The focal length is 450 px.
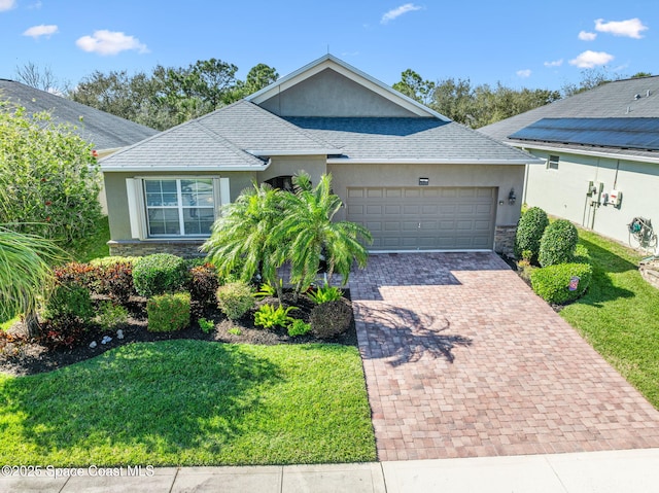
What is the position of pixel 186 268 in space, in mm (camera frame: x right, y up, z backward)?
(-3433, -521, -10828)

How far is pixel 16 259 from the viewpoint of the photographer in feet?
23.5

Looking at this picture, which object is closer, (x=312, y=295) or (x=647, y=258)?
(x=312, y=295)

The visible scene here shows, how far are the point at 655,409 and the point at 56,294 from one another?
1104 centimetres

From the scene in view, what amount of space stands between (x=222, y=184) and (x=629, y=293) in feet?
36.1

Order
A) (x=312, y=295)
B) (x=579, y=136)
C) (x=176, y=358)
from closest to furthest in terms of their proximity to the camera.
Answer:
1. (x=176, y=358)
2. (x=312, y=295)
3. (x=579, y=136)

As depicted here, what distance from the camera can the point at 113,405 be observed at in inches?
275

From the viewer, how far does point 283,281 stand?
12.3 metres

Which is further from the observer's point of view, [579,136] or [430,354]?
[579,136]

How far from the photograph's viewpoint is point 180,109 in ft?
118

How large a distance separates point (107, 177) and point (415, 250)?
961cm

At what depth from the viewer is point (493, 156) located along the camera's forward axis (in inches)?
548

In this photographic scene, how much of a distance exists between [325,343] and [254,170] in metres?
5.34

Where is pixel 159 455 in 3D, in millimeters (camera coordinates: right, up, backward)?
(-2284, -2801, -6027)

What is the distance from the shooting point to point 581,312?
1047cm

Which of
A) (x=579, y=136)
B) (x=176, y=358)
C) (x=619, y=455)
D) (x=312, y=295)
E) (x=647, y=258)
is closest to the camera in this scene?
(x=619, y=455)

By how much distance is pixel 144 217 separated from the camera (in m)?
12.9

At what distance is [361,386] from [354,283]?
494cm

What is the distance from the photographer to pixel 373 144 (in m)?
14.7

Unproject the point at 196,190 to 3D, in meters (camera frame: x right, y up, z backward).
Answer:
(-3.81, 1.59, -12.84)

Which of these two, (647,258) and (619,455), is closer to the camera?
(619,455)

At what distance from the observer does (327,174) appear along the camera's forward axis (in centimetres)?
1410

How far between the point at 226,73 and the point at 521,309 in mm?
51448
